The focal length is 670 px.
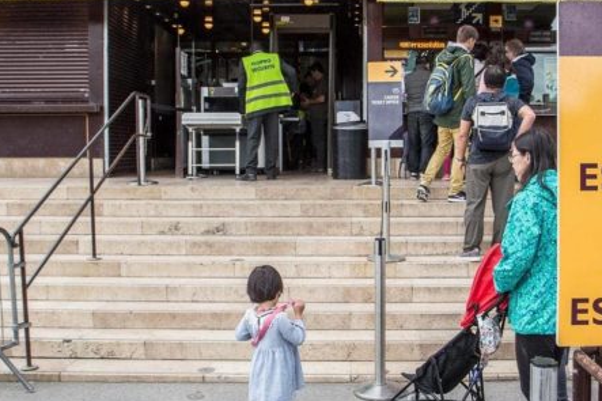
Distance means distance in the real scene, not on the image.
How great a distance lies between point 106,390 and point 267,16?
880cm

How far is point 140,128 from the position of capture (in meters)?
8.60

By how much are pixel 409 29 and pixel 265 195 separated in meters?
4.26

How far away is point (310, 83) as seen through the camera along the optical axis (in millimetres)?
12241

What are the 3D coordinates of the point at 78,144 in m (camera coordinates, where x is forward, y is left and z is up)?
(11.02, 3.56, 0.91)

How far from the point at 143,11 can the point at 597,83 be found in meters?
11.2

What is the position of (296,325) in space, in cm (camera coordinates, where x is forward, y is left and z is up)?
(375, 1, -69)

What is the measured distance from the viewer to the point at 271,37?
1281cm

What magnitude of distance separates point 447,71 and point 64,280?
4.53m

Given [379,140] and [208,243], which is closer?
[208,243]

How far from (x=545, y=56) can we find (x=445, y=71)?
180 inches

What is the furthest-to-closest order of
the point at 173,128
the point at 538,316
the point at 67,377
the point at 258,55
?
the point at 173,128 → the point at 258,55 → the point at 67,377 → the point at 538,316

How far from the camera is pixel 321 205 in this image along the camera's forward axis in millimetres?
7923

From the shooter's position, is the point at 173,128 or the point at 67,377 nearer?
the point at 67,377

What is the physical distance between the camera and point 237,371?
5344mm

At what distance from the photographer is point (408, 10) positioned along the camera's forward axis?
1070cm

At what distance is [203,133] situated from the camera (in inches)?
437

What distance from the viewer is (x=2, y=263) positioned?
7.11m

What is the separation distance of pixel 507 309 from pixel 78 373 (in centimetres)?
344

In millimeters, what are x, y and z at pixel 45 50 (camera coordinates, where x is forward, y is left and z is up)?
(11080, 4119, 2440)

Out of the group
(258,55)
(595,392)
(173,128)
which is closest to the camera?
(595,392)

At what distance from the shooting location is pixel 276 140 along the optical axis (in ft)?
35.1

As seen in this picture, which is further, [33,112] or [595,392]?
[33,112]
